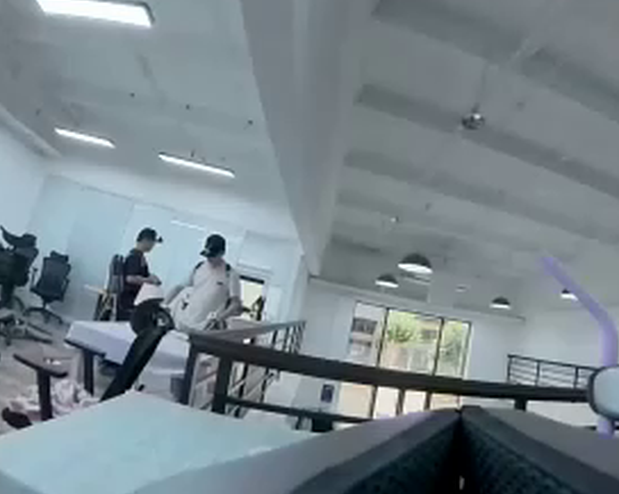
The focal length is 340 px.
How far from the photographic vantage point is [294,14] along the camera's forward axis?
1.18 metres

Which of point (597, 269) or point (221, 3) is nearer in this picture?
point (221, 3)

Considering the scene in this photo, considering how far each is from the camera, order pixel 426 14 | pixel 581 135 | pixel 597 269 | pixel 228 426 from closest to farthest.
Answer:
pixel 228 426 < pixel 426 14 < pixel 581 135 < pixel 597 269

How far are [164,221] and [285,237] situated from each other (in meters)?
2.13

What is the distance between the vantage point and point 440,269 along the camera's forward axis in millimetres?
6582

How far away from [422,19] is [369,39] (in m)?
0.73

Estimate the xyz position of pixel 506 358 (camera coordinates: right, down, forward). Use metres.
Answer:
(3.768, 2.329, 5.842)

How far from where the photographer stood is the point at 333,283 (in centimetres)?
736.8

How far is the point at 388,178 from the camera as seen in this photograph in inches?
222.74

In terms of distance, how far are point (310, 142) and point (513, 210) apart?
4.22 metres

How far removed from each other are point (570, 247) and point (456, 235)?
2541 millimetres

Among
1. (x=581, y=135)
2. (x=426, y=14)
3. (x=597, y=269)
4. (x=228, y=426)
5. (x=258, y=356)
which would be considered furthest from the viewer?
(x=597, y=269)

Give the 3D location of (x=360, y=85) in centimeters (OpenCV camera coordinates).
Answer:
(49.7, -189.5, 384.4)

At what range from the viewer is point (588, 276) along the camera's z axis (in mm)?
5200

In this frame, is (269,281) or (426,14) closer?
(426,14)

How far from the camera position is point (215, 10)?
3.34 m

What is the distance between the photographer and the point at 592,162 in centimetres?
338.0

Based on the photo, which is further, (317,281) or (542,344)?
(317,281)

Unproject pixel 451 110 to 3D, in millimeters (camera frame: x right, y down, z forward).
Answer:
(1583, -1670, 3670)

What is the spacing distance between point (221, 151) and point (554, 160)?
215.40 inches

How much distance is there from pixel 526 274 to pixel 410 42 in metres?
5.49

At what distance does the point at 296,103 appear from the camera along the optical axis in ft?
5.77

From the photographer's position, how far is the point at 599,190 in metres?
3.54
